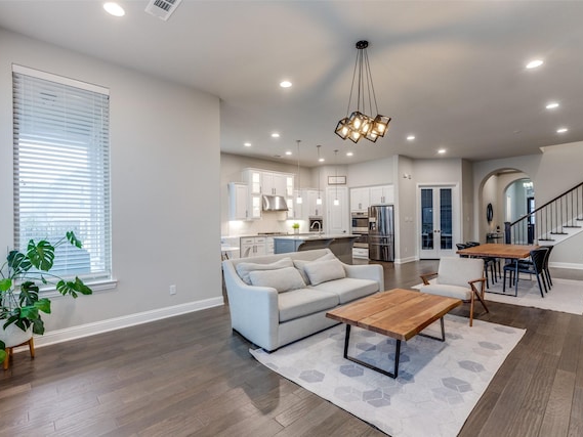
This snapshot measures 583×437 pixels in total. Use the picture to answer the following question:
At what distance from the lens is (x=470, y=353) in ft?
9.05

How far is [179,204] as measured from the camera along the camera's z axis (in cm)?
418

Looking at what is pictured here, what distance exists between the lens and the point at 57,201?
3343 millimetres

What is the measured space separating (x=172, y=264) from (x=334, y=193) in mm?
6732

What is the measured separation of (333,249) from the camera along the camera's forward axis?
637cm

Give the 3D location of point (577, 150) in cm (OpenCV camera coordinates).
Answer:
(754, -178, 754)

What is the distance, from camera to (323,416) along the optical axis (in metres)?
1.96

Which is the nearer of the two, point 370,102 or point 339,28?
point 339,28

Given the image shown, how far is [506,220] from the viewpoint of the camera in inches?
506

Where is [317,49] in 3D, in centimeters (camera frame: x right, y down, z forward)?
(29, -189, 328)

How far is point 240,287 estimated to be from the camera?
10.5ft

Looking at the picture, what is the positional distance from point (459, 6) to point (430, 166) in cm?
721

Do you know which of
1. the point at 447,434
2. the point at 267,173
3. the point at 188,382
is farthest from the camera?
the point at 267,173

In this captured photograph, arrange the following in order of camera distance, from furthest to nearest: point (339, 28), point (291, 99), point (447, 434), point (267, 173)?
point (267, 173) → point (291, 99) → point (339, 28) → point (447, 434)

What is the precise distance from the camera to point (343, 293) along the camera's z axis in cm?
361

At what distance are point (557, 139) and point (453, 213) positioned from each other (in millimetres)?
3048

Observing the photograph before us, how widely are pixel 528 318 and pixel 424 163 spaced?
642cm

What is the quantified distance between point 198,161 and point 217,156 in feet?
1.11

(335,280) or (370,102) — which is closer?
(335,280)

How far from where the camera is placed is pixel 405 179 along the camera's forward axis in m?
8.80

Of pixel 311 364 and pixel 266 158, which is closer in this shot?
pixel 311 364

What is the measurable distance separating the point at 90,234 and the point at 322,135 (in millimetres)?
4809

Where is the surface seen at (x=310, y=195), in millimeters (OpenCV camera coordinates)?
(660, -750, 9765)
